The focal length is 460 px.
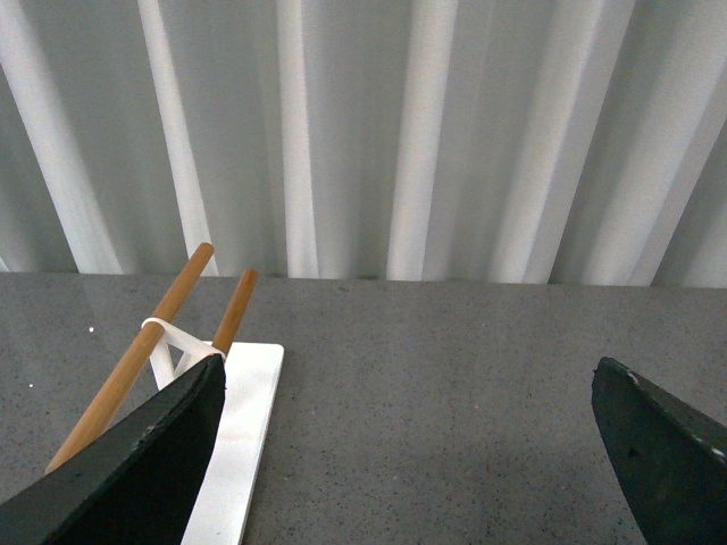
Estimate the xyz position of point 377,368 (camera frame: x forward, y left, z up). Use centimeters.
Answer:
(49.9, -1.6, -9.8)

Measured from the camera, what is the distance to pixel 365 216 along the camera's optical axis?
64.0 cm

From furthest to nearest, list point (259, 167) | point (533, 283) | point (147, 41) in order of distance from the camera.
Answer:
point (533, 283)
point (259, 167)
point (147, 41)

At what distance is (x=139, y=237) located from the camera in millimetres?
654

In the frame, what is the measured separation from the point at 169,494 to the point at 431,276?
0.61 m

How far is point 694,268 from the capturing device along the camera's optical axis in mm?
686

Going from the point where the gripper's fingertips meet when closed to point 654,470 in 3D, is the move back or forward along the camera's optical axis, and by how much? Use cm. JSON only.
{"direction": "back", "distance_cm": 2.1}

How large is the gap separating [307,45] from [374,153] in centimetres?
16.0

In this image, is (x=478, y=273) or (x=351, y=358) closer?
(x=351, y=358)

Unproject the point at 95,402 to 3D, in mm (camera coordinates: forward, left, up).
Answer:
(262, 156, -72)

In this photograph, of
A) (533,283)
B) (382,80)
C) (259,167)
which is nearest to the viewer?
(382,80)

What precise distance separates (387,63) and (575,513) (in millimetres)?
494

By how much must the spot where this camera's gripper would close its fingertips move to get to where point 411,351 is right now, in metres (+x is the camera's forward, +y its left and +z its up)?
(0.425, -0.048, -0.062)

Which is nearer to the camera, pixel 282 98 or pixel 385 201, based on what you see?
pixel 282 98

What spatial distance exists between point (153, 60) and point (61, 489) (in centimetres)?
53.1

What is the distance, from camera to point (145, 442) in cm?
7.0

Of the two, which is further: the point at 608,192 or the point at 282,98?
the point at 608,192

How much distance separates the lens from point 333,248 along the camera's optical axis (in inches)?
25.12

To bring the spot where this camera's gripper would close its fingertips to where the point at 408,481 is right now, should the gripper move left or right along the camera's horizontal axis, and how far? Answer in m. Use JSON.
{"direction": "right", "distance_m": 0.029}

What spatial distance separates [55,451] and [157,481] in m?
0.42

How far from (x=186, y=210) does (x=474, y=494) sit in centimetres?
47.7

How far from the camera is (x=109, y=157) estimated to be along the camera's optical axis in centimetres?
57.7

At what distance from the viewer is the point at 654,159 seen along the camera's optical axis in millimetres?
569

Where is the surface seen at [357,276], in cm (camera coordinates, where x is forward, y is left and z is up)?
(69.1, 0.9, 0.5)

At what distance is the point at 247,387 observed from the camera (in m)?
0.46

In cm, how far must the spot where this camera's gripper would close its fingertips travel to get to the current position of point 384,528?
29.7

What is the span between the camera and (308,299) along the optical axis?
0.62m
